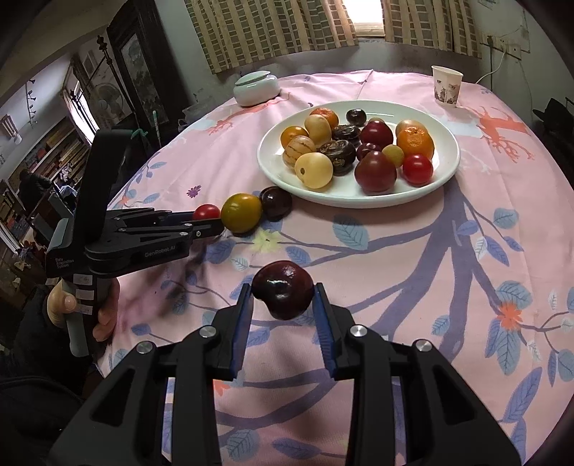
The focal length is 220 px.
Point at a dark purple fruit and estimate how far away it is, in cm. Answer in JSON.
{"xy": [283, 285], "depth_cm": 10.6}
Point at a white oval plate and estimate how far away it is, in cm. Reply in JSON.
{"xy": [347, 186], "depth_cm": 21.8}
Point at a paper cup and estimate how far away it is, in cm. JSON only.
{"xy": [445, 84], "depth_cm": 27.2}
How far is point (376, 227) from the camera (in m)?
0.185
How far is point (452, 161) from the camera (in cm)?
17.3
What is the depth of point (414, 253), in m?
0.158
